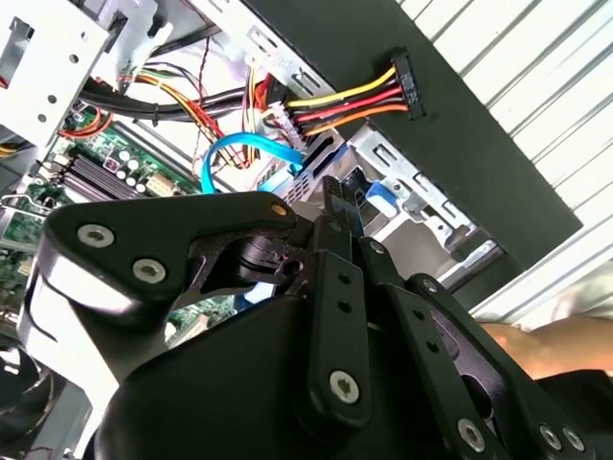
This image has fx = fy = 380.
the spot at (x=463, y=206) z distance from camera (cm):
18
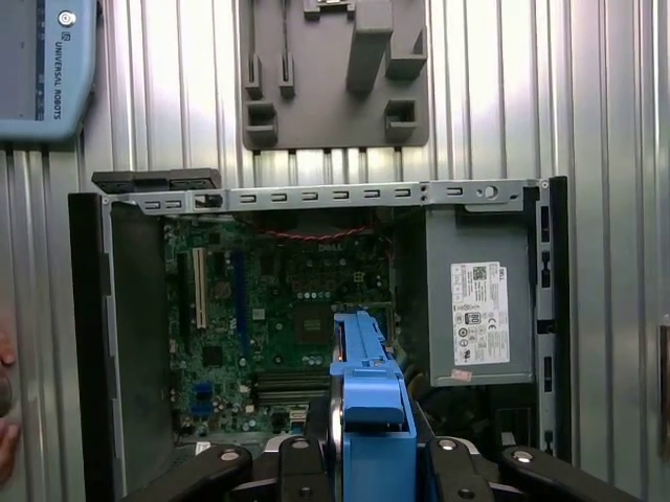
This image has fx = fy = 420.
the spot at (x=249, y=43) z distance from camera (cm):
45
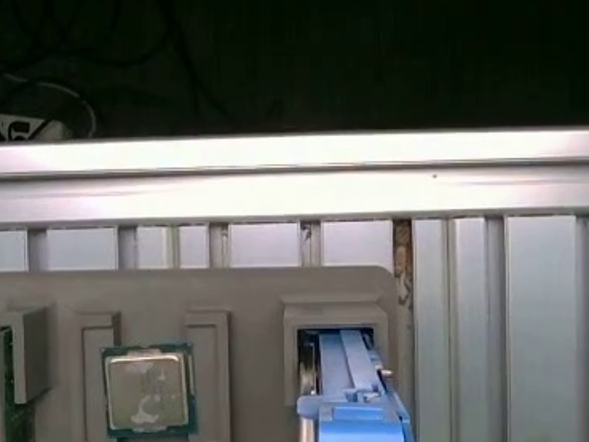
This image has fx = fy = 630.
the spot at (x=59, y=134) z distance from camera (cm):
112
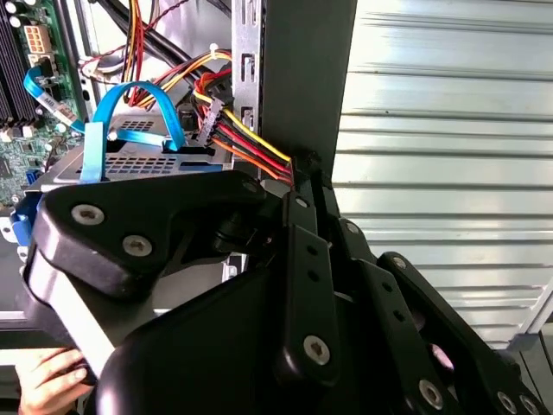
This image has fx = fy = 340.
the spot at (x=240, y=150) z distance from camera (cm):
16
